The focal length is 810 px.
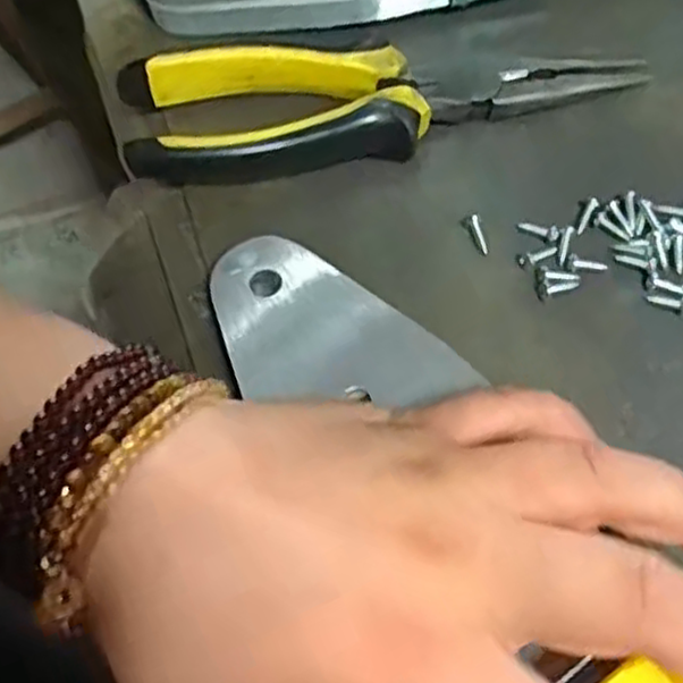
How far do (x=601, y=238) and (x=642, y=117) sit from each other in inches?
2.38

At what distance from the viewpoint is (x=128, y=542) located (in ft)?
0.568

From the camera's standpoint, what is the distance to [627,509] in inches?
7.02

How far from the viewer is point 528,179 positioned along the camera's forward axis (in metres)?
0.284

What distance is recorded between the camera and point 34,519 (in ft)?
0.575

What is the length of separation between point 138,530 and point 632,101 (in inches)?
9.48

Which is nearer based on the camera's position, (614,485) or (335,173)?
(614,485)

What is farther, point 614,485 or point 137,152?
point 137,152

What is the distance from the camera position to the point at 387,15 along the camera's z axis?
0.317 metres

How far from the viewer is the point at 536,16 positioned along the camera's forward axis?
0.326 meters

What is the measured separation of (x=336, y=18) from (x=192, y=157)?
0.091m

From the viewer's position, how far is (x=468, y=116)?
0.967ft

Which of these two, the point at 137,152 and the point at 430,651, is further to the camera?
the point at 137,152

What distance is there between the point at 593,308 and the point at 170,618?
6.64 inches

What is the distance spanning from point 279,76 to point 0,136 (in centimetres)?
95.4

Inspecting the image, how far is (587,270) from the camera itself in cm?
27.0

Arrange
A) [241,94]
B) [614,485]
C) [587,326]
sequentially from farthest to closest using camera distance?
1. [241,94]
2. [587,326]
3. [614,485]

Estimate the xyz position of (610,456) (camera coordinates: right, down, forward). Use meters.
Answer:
(0.061, 0.026, 0.183)

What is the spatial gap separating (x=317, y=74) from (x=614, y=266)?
0.126 m

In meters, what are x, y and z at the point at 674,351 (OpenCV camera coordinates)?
(0.108, 0.003, 0.258)

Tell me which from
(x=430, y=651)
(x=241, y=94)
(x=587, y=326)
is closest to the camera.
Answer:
(x=430, y=651)

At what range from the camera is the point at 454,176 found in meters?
0.286

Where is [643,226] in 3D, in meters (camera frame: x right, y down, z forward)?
(0.105, -0.040, 0.276)
